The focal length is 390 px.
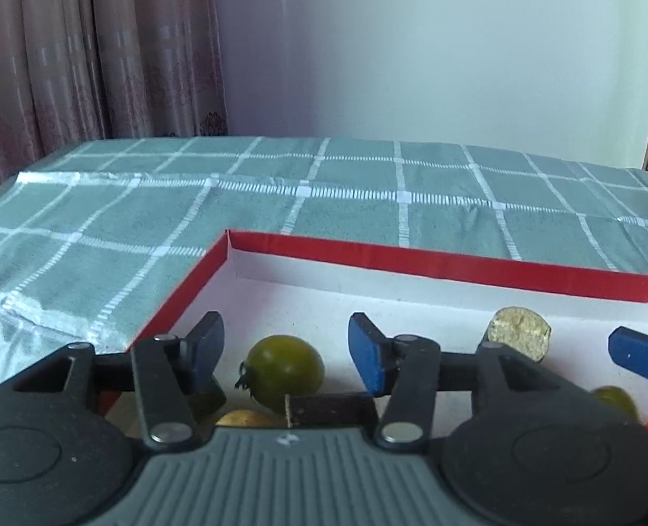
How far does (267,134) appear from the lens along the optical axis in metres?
1.146

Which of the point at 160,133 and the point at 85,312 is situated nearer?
the point at 85,312

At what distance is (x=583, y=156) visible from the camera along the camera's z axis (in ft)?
2.751

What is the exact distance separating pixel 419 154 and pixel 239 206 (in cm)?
23.1

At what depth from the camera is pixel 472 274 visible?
0.219 m

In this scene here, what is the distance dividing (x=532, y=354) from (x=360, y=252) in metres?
0.113

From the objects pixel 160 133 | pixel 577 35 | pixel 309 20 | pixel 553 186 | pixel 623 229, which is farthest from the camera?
pixel 160 133

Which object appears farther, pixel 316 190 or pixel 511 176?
pixel 511 176

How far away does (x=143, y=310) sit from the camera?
227 mm

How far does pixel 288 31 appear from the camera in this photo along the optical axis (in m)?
0.951

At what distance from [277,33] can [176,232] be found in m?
0.903

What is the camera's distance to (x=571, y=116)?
0.801 m

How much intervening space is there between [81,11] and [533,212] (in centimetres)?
92.0

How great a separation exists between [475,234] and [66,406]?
0.301 m

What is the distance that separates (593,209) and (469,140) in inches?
26.47

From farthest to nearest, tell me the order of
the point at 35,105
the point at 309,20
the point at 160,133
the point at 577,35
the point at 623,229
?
the point at 160,133, the point at 309,20, the point at 577,35, the point at 35,105, the point at 623,229

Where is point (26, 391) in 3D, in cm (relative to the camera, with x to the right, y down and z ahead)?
(-6.3, 3.0, 6.4)

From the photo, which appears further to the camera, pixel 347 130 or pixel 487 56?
pixel 347 130

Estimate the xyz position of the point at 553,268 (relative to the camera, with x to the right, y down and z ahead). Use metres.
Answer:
(0.139, 0.006, 0.209)

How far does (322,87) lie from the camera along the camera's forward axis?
101.2 centimetres

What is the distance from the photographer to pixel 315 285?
240 millimetres

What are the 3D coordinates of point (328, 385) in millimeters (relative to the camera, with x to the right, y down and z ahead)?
(3, 60, 186)

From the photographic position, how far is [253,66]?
1.042 meters
